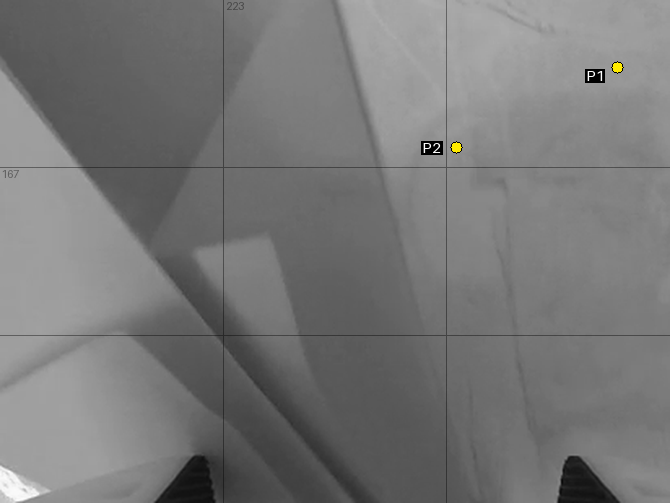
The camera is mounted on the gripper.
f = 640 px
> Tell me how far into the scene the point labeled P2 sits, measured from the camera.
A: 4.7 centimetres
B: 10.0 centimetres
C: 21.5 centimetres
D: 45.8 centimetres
B
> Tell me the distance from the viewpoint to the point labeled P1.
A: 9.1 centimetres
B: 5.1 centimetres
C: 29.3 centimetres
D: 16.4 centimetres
A
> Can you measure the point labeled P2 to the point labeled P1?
2.6 centimetres
